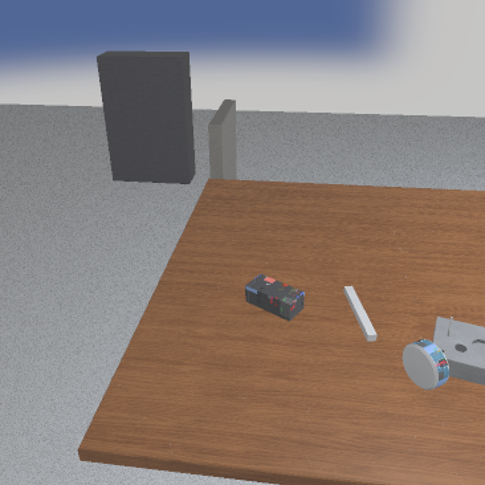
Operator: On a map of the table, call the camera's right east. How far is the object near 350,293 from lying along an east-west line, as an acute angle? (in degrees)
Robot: Approx. 84°
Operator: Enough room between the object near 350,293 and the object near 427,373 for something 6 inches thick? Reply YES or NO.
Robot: NO
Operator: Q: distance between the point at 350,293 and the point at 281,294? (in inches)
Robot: Approx. 7 inches
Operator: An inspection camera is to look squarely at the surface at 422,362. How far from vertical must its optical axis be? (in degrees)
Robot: Approx. 89°
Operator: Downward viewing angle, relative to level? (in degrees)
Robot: Approx. 30°
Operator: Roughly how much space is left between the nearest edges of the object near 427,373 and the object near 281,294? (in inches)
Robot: Approx. 10 inches
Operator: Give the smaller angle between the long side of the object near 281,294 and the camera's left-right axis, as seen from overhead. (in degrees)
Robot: Approx. 38°
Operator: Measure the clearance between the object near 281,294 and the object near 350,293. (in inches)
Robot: Approx. 4 inches
